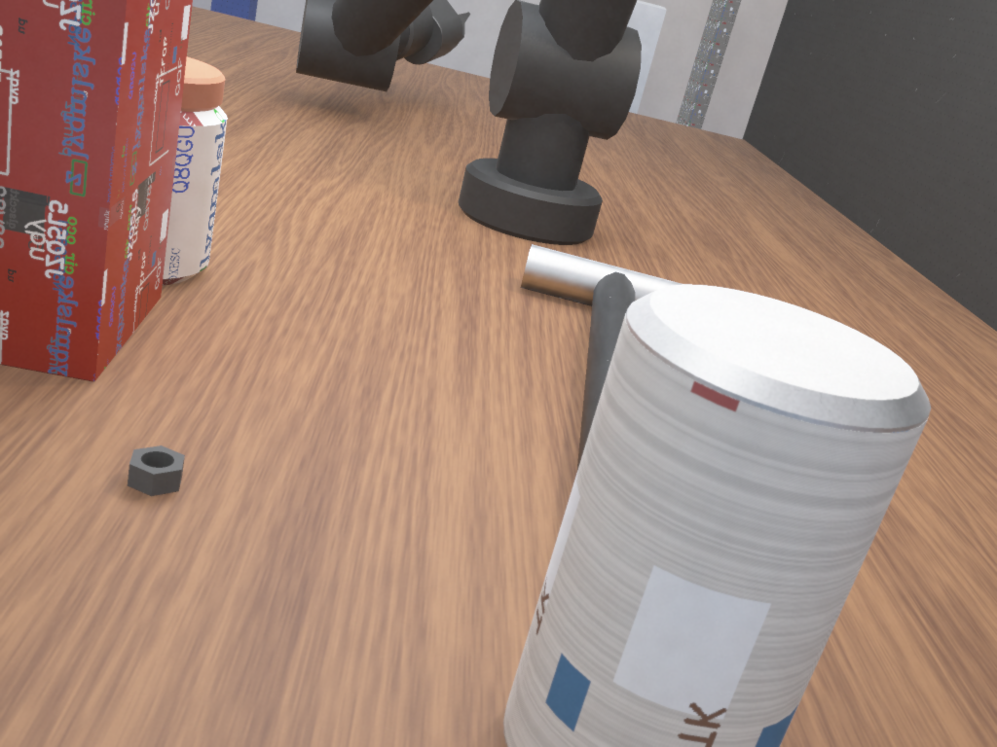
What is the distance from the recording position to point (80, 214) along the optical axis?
0.349 metres

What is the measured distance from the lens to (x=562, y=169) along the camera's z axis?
2.331 feet

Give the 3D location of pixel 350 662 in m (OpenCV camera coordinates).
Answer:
(-0.040, 0.078, 0.269)

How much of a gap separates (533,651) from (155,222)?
0.892 ft

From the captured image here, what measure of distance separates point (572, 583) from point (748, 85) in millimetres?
3222

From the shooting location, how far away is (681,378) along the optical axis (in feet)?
0.630

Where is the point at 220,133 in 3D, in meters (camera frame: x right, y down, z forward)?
(-0.130, -0.112, 0.465)

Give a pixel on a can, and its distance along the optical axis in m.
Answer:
(713,524), 0.195 m

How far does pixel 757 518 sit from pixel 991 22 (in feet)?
2.869

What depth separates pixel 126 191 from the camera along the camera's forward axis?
366 millimetres

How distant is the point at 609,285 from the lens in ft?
1.859

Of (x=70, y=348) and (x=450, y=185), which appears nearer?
(x=70, y=348)

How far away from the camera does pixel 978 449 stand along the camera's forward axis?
0.533 m

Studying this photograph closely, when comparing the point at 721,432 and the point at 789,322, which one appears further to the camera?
the point at 789,322

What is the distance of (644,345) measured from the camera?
0.658 feet

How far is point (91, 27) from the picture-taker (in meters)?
0.325

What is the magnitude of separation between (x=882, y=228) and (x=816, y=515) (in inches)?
35.87

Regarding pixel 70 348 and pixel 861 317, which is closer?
pixel 70 348
